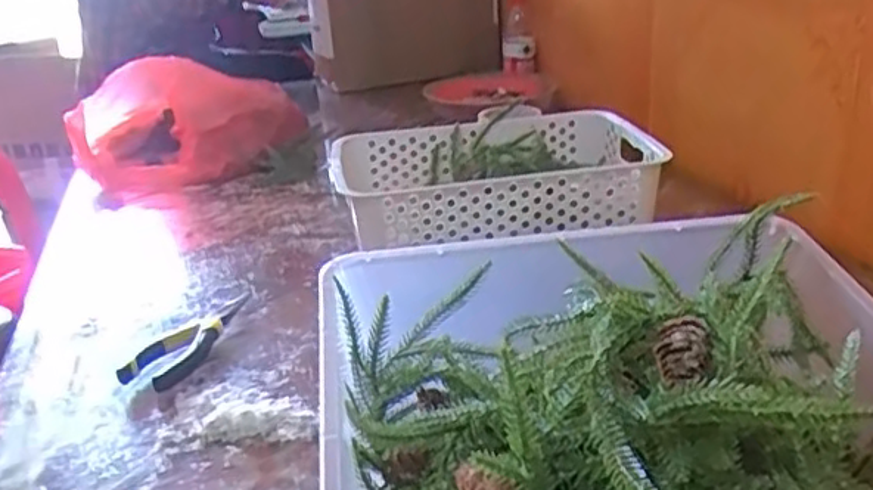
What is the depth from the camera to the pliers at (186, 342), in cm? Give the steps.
Edge pixels: (118, 381), (250, 294)
Physical size across the line of sight ≈ 13.8 cm
Size in pixels = √((250 - 118)² + (381 - 294)²) = 158 px
Focal length ≈ 820 px
Depth = focal length · physical size / size in pixels = 820 · 13.8 / 158 = 71.6 cm
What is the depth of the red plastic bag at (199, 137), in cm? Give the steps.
Edge pixels: (73, 159), (297, 103)
Physical size across the line of sight ≈ 34.3 cm
Size in pixels = √((297 - 73)² + (159 - 103)²) = 231 px
Depth = focal length · physical size / size in pixels = 820 · 34.3 / 231 = 121.8 cm
